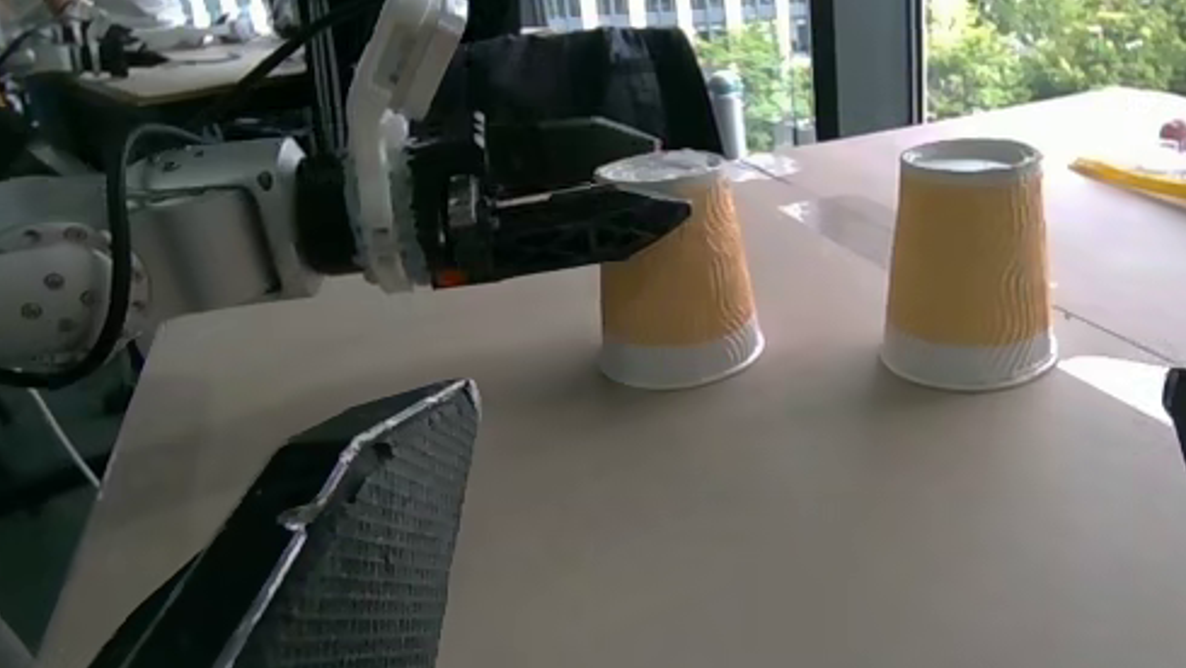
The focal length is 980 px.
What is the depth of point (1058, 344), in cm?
41.7
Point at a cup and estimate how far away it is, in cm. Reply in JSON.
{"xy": [969, 306], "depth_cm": 38.2}
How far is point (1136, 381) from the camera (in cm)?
38.1
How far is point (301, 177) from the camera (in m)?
0.35
